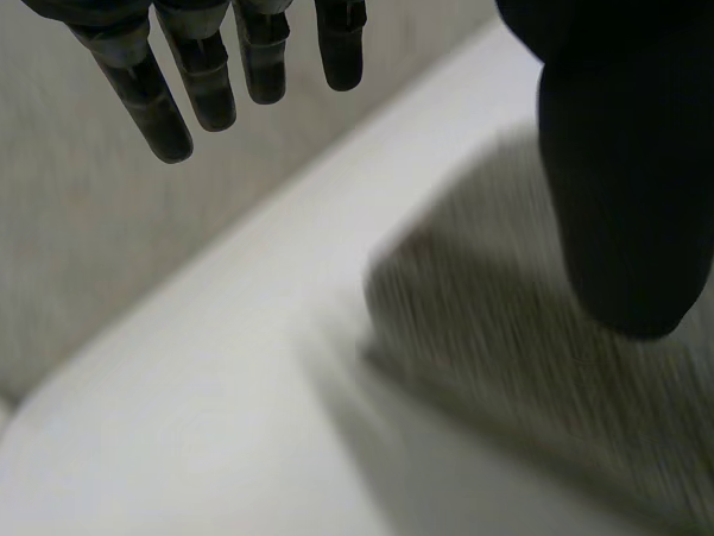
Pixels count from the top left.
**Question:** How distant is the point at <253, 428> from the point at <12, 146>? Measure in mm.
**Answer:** Looks like 530 millimeters.

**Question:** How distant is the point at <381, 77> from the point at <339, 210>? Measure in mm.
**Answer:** Looks like 366 millimeters.

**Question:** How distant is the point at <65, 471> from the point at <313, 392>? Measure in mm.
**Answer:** Looks like 225 millimeters.

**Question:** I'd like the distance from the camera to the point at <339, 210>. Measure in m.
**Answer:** The depth is 0.405 meters.

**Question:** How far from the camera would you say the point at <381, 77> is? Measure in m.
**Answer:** It's roughly 0.685 meters from the lens.

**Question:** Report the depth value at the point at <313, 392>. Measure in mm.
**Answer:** About 258 millimeters from the camera.

